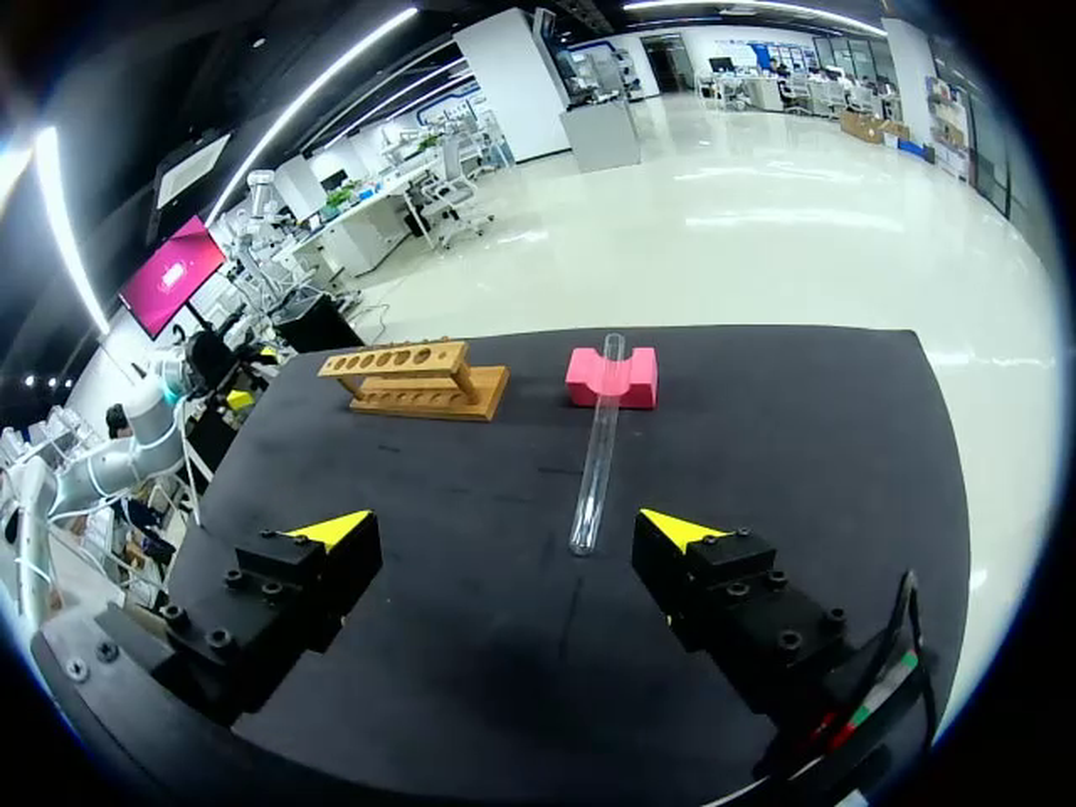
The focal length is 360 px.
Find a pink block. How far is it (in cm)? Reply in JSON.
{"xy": [632, 382], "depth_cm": 29.4}
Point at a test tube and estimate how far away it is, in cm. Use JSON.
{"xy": [602, 432], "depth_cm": 30.3}
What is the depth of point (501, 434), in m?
0.355
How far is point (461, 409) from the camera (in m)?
0.386
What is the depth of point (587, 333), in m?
0.407
